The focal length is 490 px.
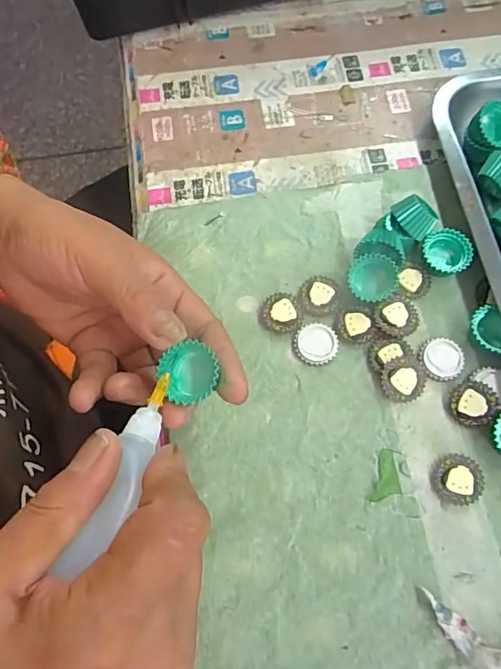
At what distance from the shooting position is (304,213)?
35.5cm

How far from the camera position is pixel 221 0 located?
404 millimetres

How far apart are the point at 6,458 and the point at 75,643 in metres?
0.144

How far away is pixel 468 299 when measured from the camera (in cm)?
33.4

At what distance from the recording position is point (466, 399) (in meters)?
0.302

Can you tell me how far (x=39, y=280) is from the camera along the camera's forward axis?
0.263 meters

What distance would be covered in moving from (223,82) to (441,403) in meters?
0.299

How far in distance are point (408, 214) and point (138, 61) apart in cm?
26.2

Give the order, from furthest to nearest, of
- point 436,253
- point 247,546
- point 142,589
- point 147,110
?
1. point 147,110
2. point 436,253
3. point 247,546
4. point 142,589

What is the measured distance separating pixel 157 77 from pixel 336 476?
33.8 cm

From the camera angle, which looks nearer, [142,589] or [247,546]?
[142,589]

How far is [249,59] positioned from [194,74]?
0.157 feet

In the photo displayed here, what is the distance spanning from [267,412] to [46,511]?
0.157m

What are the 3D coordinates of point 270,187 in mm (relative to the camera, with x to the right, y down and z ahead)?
(15, -110, 364)

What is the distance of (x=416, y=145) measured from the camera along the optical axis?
376mm

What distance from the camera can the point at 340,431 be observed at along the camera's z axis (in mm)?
304

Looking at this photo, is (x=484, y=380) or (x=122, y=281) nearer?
(x=122, y=281)

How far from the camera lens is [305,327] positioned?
32.1 cm

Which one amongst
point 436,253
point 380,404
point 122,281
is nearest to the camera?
point 122,281

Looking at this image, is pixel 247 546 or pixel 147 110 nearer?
pixel 247 546

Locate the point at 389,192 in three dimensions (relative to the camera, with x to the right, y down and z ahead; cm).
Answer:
(10.3, -10.5, 36.2)

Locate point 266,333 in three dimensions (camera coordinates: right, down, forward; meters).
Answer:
(0.010, -0.001, 0.324)

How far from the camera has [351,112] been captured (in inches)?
15.27
